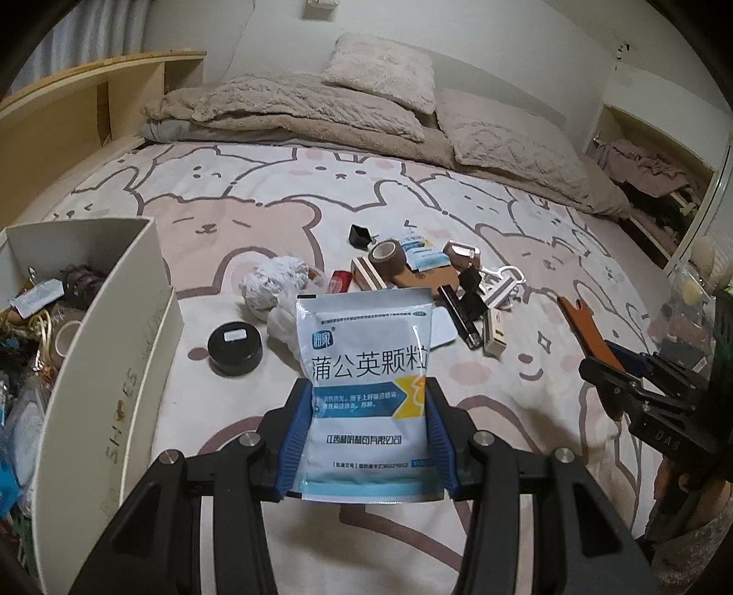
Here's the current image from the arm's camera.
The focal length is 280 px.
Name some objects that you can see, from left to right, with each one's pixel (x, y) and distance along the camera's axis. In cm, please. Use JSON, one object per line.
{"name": "black round container", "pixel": [234, 348], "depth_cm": 22.0}
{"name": "beige quilt", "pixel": [299, 95], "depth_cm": 59.2}
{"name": "red small box", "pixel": [340, 282], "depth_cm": 31.6}
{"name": "brown tape roll", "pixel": [388, 257], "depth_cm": 32.3}
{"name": "black tube", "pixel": [466, 328], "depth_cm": 29.0}
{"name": "beige pillow", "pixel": [481, 132], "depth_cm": 72.4}
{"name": "small beige box", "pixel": [495, 343], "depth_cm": 27.1}

